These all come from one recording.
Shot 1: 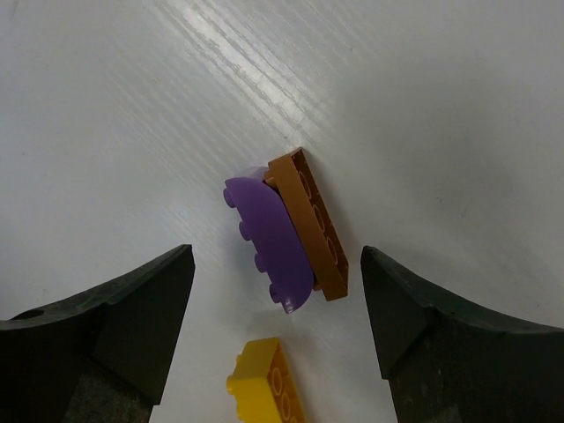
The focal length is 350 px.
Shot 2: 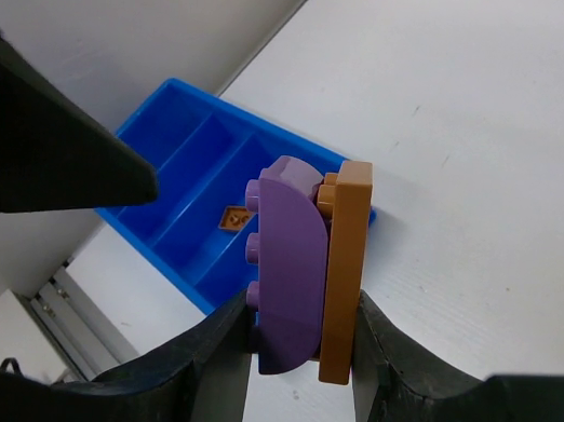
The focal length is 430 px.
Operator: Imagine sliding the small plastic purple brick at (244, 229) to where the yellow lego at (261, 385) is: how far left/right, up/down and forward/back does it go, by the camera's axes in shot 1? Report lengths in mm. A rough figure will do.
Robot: 6 millimetres to the right, then 75 millimetres down, then 18 millimetres forward
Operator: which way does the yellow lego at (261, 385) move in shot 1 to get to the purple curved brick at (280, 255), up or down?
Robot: up
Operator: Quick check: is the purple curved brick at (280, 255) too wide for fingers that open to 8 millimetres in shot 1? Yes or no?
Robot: yes
